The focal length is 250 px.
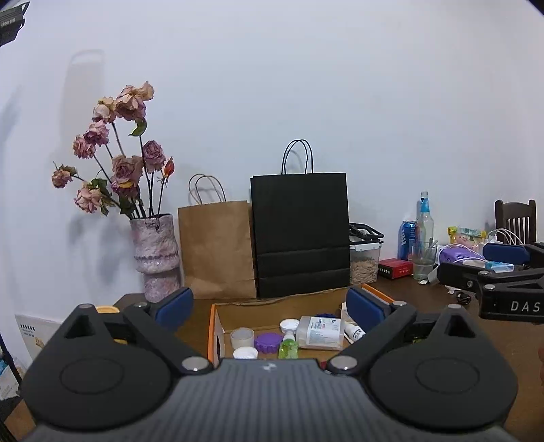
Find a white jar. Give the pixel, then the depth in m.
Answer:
(242, 338), 0.429 m

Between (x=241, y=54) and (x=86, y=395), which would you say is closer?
(x=86, y=395)

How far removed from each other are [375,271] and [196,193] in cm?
57.7

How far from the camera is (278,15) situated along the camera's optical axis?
26.40 inches

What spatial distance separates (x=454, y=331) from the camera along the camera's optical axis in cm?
7.3

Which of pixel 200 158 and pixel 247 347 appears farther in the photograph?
pixel 200 158

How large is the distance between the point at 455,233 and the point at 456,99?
1.925 feet

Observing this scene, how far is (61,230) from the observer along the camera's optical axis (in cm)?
68.7

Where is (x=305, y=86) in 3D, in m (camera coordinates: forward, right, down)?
(0.715, 0.110, -0.450)

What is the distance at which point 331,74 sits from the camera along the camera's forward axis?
2.350 ft

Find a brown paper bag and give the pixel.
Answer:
[217, 248]

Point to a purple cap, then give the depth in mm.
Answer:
(269, 342), 420 mm

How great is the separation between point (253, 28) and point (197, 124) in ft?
1.34

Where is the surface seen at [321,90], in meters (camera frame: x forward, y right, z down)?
(0.721, 0.162, -0.440)

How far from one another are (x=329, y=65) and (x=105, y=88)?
30.60 inches

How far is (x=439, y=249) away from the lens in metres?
0.67

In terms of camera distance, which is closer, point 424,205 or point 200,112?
point 200,112

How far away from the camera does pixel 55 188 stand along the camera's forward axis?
66.5cm

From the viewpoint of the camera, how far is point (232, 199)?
0.74m

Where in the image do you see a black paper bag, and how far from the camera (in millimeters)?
(301, 235), 658 millimeters

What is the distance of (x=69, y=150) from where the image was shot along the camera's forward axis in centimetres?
65.5

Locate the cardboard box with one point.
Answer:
(217, 326)

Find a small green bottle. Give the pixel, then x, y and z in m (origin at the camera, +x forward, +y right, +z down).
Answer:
[288, 346], at (0.383, 0.028, 0.196)
